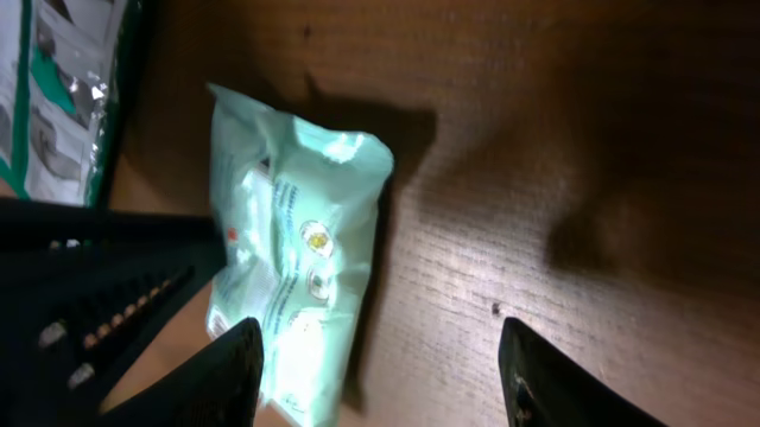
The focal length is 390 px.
(1) Tell me the distance from the camera to the slim mint-green packet at [299, 173].
Solution: 12.3 cm.
(2) left/right distance from the fingertips to the slim mint-green packet at [299, 173]
Solution: Left 2.5 cm.
(3) In the wrist cam, what up/down offset separates the end effector's pointing axis from the slim mint-green packet at [299, 173]?
Solution: Up 3.1 cm.
